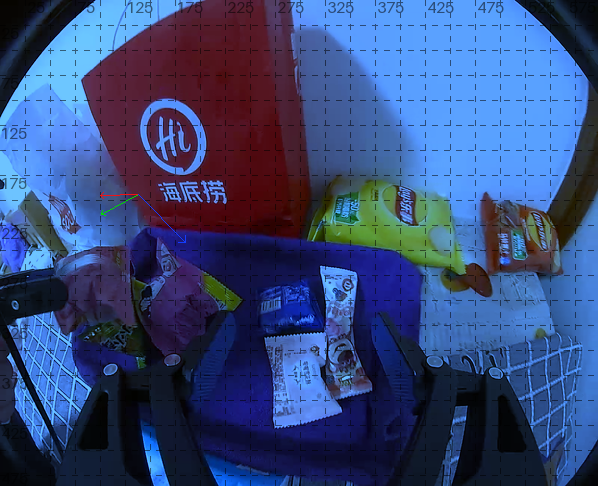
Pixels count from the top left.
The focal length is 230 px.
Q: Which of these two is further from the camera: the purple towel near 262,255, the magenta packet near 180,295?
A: The purple towel.
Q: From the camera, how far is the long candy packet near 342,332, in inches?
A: 7.1 inches.
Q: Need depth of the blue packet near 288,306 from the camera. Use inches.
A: 8.1 inches.
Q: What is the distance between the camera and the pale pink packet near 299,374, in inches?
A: 6.4 inches.
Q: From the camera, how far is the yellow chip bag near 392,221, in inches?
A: 9.4 inches.
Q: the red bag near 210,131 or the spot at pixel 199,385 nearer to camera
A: The spot at pixel 199,385.
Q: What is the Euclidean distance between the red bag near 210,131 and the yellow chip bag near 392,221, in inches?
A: 8.0 inches.
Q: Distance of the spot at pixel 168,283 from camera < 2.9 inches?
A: No.
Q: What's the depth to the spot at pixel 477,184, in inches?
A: 10.2 inches.
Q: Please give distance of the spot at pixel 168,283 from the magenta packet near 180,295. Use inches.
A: 0.6 inches.
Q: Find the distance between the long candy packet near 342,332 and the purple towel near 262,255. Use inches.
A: 4.6 inches.
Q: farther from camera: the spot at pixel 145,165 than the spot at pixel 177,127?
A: Yes.
